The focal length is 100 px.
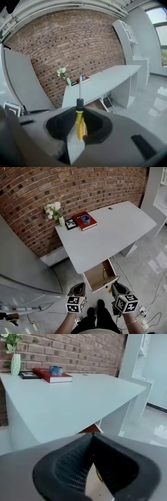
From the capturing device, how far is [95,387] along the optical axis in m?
0.65

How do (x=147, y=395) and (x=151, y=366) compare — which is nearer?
(x=147, y=395)

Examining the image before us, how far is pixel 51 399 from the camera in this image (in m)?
0.38

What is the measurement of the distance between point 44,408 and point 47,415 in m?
0.04

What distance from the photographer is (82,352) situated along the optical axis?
34.78 inches

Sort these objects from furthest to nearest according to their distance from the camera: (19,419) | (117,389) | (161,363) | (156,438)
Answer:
1. (161,363)
2. (156,438)
3. (117,389)
4. (19,419)

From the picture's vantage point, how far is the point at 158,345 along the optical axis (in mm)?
1845

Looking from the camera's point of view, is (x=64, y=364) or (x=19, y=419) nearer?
(x=19, y=419)

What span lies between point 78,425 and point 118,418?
804mm

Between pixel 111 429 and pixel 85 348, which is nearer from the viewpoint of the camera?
pixel 85 348

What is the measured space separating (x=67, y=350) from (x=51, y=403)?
643mm

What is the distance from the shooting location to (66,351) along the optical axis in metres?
0.75

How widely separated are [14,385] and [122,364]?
1683 mm

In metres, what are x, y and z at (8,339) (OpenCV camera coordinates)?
(-0.385, -0.347, 0.365)

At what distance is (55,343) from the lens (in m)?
0.65

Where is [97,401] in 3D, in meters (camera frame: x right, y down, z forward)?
(0.062, -0.070, 0.455)

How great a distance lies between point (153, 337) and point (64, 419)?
122.55 inches

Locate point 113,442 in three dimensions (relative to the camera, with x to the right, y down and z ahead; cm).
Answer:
(2.7, 2.4, 9.5)

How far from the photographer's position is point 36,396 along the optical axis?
15.00 inches

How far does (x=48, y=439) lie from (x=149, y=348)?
10.121 feet

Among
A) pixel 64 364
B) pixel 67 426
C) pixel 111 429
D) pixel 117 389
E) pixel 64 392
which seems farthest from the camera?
pixel 111 429

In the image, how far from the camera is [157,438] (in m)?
1.45

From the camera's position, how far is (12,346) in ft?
1.37
